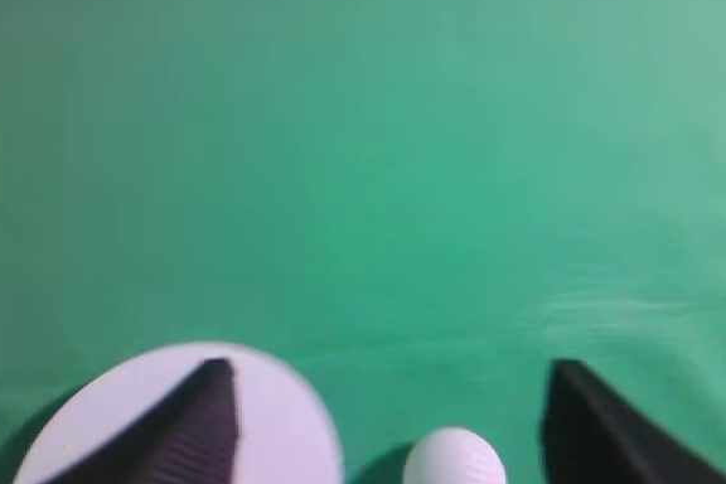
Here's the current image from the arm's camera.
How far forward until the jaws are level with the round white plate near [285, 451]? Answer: Approx. 4.0 inches.
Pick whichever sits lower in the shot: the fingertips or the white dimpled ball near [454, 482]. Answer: The white dimpled ball near [454, 482] is lower in the shot.
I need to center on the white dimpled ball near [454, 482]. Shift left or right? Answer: The answer is right.
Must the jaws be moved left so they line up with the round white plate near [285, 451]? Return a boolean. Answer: true
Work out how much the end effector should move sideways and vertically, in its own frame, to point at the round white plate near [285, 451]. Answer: Shift 1.7 inches to the left and 3.7 inches down.
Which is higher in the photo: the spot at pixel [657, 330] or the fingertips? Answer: The spot at pixel [657, 330] is higher in the photo.
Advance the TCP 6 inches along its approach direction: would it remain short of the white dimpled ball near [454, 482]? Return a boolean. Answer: false
